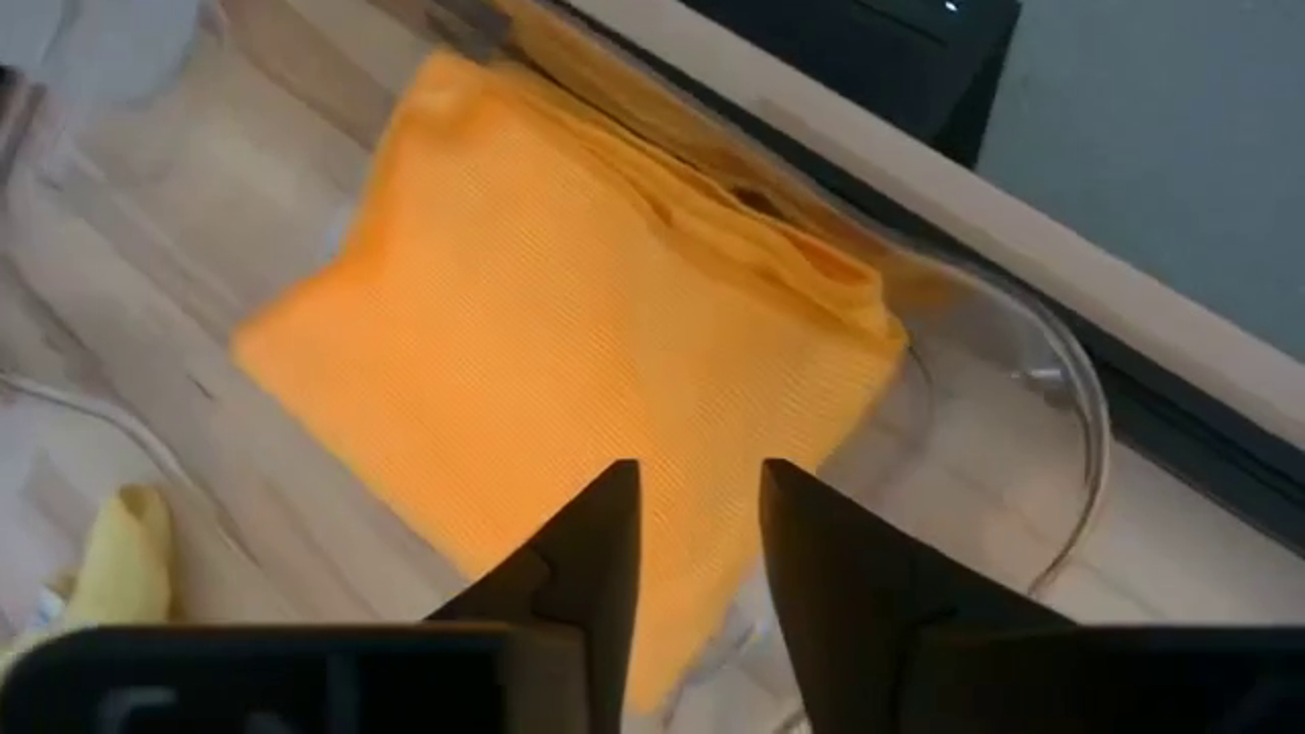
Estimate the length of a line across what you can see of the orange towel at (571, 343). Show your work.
Physical size ≈ 15.0 cm
Edge pixels: (433, 543), (692, 170)
Size in the image = √((692 - 433)² + (543 - 170)²) = 454 px
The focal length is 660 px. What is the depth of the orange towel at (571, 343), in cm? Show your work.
Distance from the camera = focal length · physical size / size in the image = 660 · 15.0 / 454 = 21.8 cm
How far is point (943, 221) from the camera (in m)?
0.195
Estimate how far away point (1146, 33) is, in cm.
18.5
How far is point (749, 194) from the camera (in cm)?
21.3
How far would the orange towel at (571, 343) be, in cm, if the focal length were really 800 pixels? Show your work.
Distance from the camera = focal length · physical size / size in the image = 800 · 15.0 / 454 = 26.4 cm
